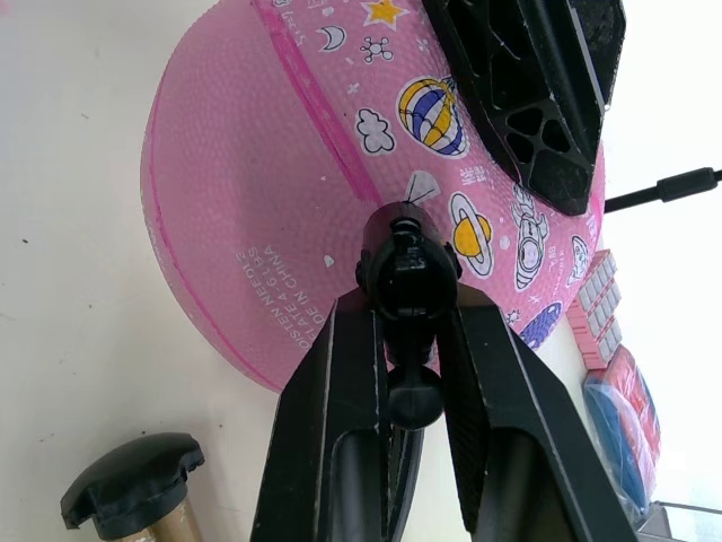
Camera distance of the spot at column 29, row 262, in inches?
~6.5 in.

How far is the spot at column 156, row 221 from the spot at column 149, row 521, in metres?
~0.113 m.

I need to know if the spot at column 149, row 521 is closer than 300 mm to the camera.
Yes.

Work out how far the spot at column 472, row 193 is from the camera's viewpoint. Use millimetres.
~109 mm.

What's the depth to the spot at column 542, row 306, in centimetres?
~13.2 cm.

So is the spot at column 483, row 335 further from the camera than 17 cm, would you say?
No.

